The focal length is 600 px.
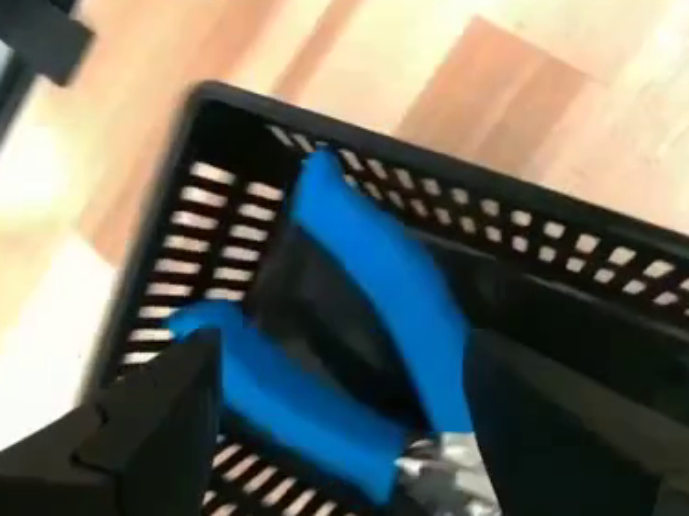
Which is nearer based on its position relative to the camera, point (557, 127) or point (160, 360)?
point (160, 360)

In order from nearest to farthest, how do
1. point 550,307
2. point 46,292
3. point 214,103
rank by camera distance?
1. point 214,103
2. point 550,307
3. point 46,292

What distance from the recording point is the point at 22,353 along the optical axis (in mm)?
228

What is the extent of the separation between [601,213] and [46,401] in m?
0.207

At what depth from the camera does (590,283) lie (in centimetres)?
15.7

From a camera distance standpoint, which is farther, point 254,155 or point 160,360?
point 254,155

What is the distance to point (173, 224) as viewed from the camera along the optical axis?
15.5cm

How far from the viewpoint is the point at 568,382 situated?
0.083 metres

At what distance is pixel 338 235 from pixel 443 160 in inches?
1.09

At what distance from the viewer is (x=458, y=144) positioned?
0.179 meters

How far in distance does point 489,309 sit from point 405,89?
7.1cm

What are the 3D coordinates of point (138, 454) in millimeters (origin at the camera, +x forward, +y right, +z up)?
(63, -22, -21)

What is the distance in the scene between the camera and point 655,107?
0.163 meters

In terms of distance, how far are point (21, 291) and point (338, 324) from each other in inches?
5.36

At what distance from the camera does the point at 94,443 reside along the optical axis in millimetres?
62

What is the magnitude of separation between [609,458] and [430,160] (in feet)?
0.241

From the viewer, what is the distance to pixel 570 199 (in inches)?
4.65

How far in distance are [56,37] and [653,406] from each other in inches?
9.33

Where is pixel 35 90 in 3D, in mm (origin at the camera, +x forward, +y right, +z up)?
(231, -127, 69)

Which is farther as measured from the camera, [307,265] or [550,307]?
[307,265]

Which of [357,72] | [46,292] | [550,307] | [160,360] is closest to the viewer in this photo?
[160,360]

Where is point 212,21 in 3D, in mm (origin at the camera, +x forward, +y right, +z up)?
(207, -47, 84)

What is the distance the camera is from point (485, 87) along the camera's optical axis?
17.7 centimetres
